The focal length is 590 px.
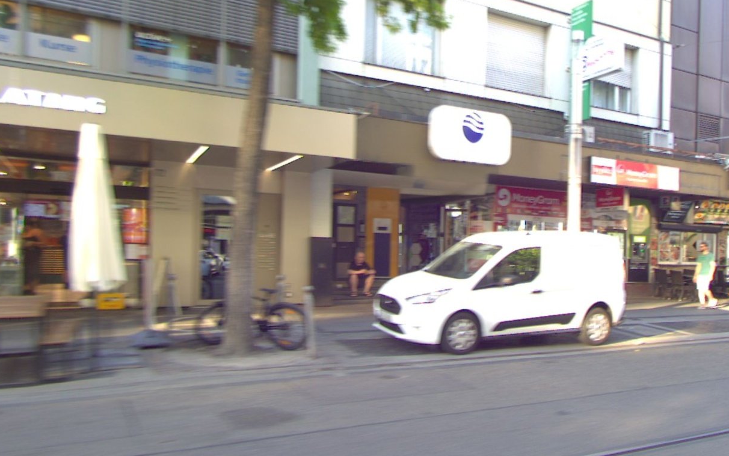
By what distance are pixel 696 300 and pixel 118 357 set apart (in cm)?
1416

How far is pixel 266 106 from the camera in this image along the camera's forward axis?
10186mm

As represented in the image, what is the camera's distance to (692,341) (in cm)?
961

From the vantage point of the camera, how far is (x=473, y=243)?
31.2 ft

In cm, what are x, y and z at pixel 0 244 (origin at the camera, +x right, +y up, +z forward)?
(-816, -38, 1418)

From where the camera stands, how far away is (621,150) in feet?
45.4

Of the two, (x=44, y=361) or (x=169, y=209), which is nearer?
(x=44, y=361)

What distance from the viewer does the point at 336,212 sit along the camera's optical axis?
16.5m

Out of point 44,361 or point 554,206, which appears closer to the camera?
point 44,361

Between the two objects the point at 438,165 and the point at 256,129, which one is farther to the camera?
the point at 438,165

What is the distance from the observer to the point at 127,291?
527 inches

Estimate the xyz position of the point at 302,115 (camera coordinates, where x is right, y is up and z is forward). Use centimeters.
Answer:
(-104, 186, 1051)

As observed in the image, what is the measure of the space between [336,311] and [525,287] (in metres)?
4.17

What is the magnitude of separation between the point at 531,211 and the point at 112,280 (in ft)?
36.8

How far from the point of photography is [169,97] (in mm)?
9678

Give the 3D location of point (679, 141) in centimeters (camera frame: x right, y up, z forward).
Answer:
(1005, 267, 1820)

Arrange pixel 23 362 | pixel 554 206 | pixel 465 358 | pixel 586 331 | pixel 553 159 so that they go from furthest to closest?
pixel 554 206, pixel 553 159, pixel 586 331, pixel 465 358, pixel 23 362

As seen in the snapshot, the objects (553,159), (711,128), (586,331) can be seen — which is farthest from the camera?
(711,128)

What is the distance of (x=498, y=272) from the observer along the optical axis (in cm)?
885

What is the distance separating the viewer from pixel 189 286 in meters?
12.3

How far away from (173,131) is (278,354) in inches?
154

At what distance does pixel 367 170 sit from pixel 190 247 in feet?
14.7

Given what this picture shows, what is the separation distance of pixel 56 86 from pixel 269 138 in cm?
312
